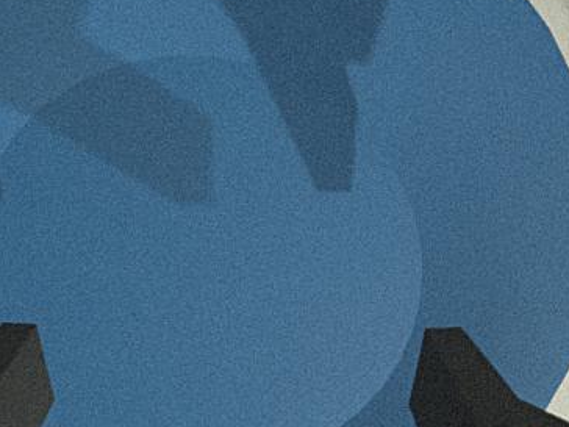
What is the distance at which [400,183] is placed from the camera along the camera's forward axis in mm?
118

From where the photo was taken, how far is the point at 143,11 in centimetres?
9.8

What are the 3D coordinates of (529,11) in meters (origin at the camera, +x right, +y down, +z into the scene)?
(0.052, -0.044, 0.091)

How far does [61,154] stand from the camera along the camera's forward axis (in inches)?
4.30

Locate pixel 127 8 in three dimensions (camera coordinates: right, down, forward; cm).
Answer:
(-3.2, -4.5, 9.7)

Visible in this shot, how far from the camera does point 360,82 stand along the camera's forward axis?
4.21 inches

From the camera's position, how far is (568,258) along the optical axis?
0.112 meters

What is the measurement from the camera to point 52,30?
96mm

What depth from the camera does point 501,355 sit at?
12.4cm

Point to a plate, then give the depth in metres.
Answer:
[211,208], 0.116 metres

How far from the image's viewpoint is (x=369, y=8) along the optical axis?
0.097 metres
